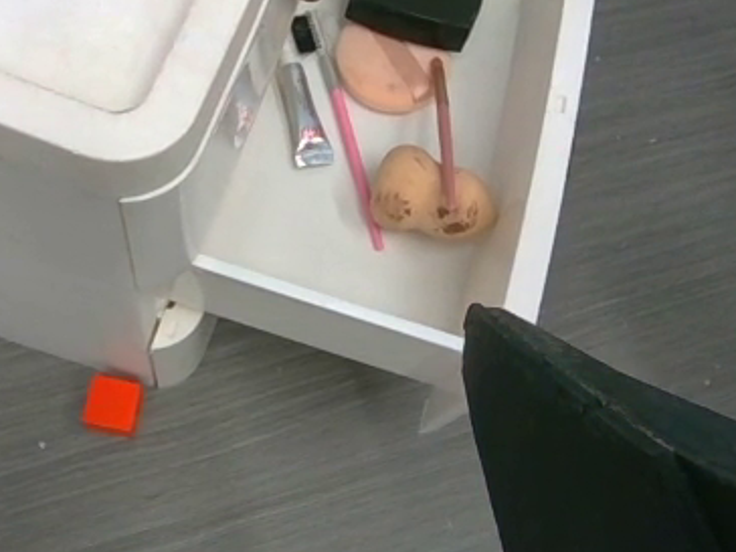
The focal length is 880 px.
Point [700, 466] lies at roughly 8.4 centimetres from the camera.
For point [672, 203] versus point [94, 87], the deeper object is point [672, 203].
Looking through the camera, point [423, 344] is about 33.6 centimetres away.
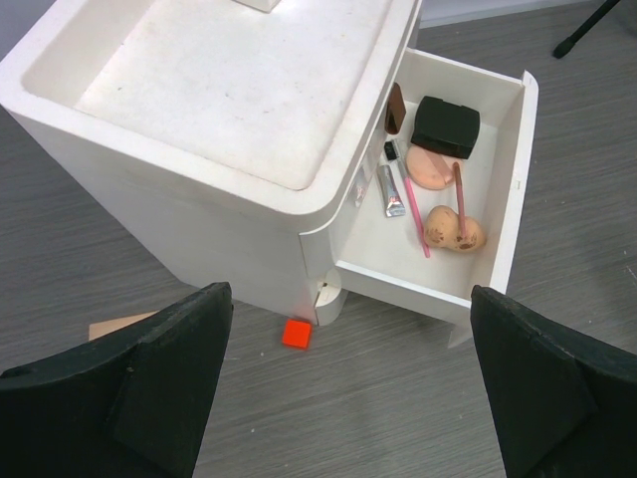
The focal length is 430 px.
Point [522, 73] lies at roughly 59.5 centimetres from the camera.
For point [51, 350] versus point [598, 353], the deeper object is point [51, 350].
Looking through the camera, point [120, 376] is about 8.4 centimetres away.
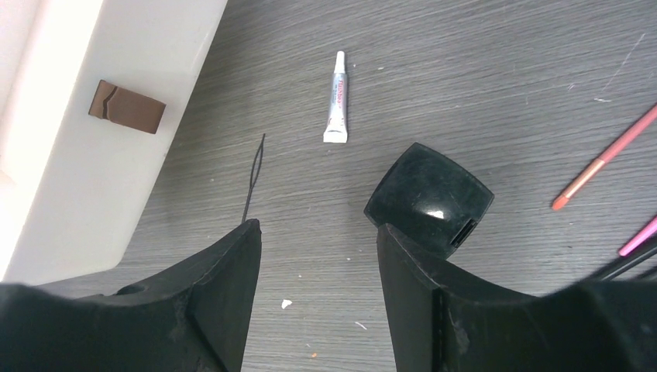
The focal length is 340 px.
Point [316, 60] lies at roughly 27.7 centimetres from the camera.
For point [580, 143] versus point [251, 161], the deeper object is point [251, 161].
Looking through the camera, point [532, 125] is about 21.8 centimetres away.
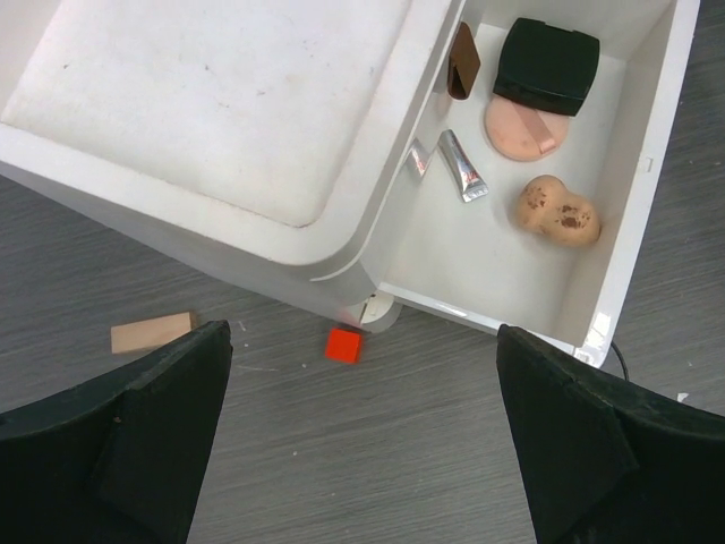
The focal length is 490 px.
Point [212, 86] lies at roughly 21.8 centimetres from the camera.
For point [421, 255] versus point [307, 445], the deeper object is point [307, 445].
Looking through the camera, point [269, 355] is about 43.0 centimetres away.
